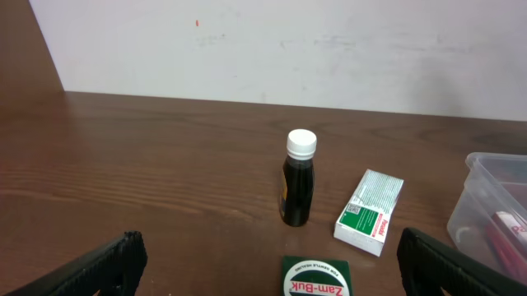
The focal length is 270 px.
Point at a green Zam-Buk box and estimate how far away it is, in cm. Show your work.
Position in the image: (314, 276)
Edge pixels: (282, 275), (350, 275)
Size in pixels = 350 - 282 = 68 px
Physical size: about 6.1 cm
Distance from the camera = focal length * physical size / size in pixels = 270 * 6.1 / 68 = 24.2 cm
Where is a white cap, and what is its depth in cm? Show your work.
Position in the image: (300, 138)
Edge pixels: (301, 129), (301, 159)
Size in pixels = 159 - 129 = 30 px
Physical size: about 3.2 cm
Distance from the camera = focal length * physical size / size in pixels = 270 * 3.2 / 30 = 28.8 cm
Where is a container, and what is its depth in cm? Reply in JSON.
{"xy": [487, 222], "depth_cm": 24.9}
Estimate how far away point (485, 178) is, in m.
0.246
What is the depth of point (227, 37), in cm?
54.7
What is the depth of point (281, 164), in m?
0.420
